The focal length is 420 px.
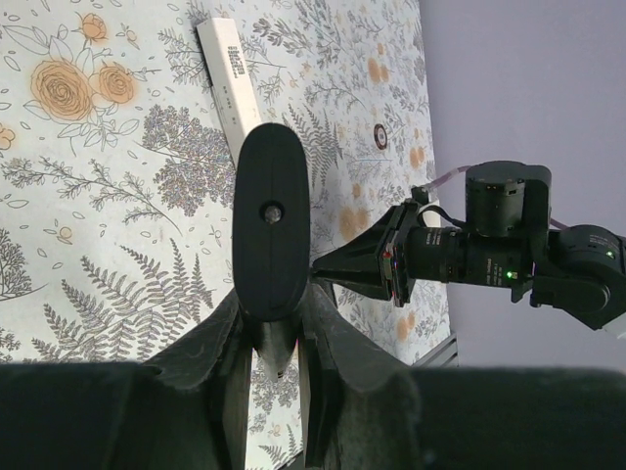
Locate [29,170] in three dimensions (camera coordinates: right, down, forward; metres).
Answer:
(-0.172, -0.039, 0.243)

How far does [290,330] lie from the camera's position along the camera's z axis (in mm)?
100

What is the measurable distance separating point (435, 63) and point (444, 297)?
474 mm

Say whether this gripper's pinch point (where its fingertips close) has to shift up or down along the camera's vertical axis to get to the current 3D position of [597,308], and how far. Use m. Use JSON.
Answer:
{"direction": "down", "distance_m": 0.042}

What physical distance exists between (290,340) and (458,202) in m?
0.819

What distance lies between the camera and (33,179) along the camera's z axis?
24.5cm

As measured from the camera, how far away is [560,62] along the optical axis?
0.754 metres

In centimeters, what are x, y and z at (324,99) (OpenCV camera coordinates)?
(1.3, -17.0, 53.2)

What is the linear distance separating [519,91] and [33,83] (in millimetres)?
792

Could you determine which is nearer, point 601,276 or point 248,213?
point 248,213

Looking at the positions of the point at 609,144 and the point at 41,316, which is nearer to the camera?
the point at 41,316

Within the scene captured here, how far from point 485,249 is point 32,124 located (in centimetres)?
37.7

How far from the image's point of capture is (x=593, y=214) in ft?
2.429

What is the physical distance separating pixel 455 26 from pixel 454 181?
0.304 meters

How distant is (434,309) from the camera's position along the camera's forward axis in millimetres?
795

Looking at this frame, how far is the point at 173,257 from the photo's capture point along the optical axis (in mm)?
325

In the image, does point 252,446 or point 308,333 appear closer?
point 308,333

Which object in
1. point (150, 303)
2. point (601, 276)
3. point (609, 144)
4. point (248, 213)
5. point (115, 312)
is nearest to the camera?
point (248, 213)

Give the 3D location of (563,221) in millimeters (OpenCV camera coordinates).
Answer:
(440, -23, 765)

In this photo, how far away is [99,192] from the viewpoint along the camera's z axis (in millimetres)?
278

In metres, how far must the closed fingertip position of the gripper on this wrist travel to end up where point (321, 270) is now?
0.312

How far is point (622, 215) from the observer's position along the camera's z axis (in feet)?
2.357

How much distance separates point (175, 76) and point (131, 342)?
21.3cm

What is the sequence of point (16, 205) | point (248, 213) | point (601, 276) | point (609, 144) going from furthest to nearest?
1. point (609, 144)
2. point (601, 276)
3. point (16, 205)
4. point (248, 213)

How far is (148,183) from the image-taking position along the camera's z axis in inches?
12.24

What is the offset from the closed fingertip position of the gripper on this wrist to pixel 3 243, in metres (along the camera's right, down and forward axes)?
(-0.166, -0.016, 0.080)

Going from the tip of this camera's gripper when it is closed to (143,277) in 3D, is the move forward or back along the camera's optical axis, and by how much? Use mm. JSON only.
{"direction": "forward", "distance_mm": 153}
